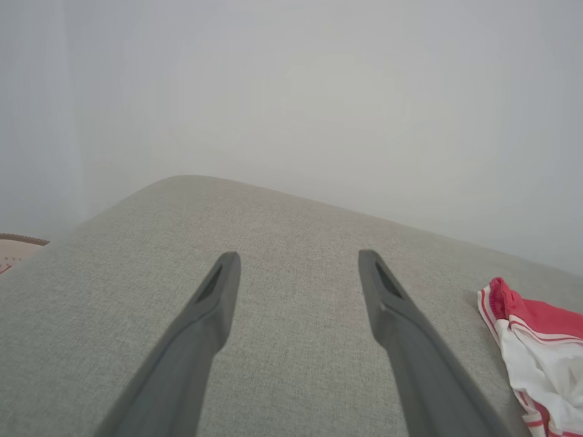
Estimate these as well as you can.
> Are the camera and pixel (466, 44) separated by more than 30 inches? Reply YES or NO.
NO
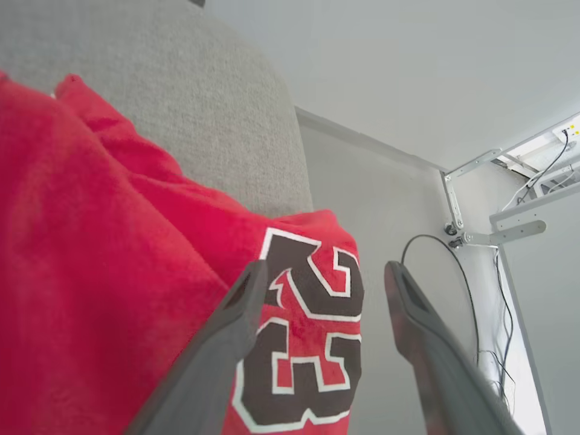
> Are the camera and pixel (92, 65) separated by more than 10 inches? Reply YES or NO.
NO
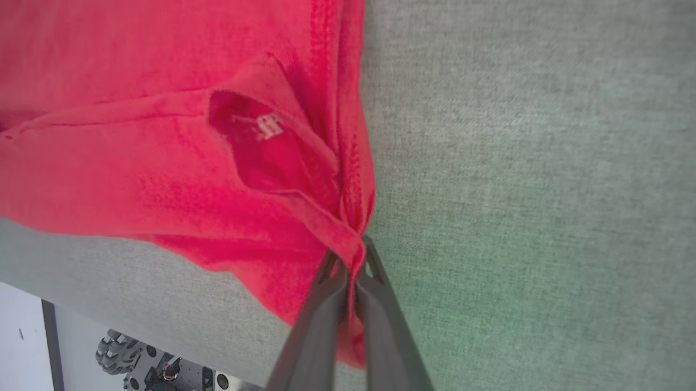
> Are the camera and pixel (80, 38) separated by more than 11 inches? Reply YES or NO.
NO
